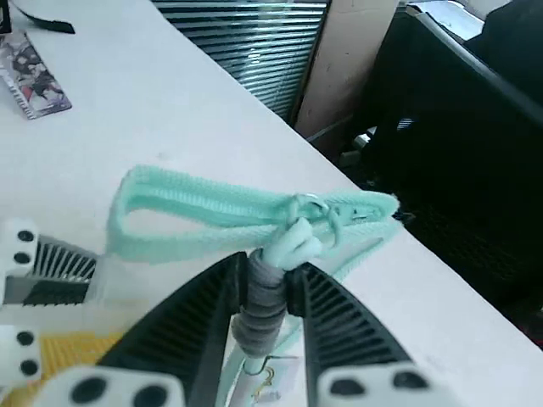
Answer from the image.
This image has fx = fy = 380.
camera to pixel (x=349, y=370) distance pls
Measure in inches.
Roughly 3.1 in from the viewpoint.
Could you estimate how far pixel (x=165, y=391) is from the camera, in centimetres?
Maybe 7.2 cm.
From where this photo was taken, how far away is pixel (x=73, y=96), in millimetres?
Approximately 471 mm.
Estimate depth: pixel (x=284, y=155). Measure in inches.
The camera is 21.1 in from pixel (x=284, y=155).
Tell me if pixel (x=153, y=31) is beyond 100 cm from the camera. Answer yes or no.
No.
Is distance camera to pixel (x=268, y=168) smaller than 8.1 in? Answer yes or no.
No.
